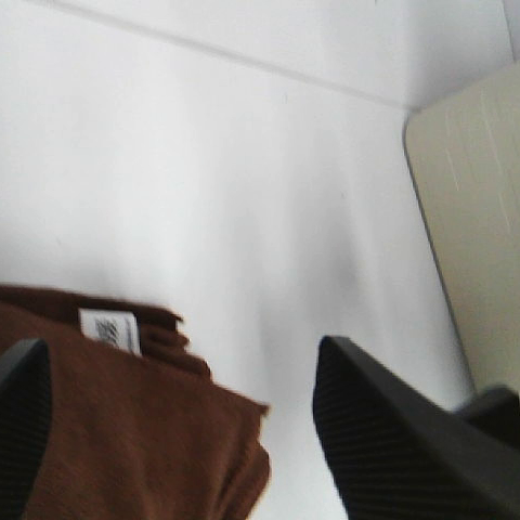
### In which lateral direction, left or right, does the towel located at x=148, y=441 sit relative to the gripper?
left

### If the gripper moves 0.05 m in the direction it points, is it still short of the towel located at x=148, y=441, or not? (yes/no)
yes

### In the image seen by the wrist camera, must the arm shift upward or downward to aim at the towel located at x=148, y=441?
down

